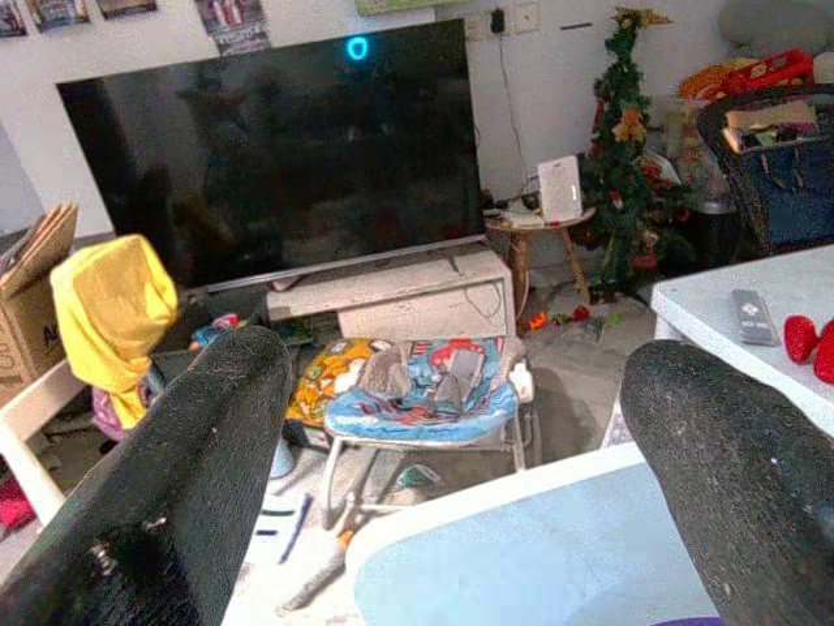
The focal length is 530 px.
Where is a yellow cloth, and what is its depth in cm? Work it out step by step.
Position in the image: (114, 290)
Edge pixels: (65, 350), (175, 318)
Size in the image = sqrt((175 - 65)^2 + (350 - 318)^2) = 115 px
Actual size: about 26.3 cm
Depth = focal length * actual size / size in the image = 530 * 26.3 / 115 = 121.2 cm
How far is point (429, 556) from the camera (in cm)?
34.1
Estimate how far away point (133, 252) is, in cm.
130.8
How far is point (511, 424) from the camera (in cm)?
99.1
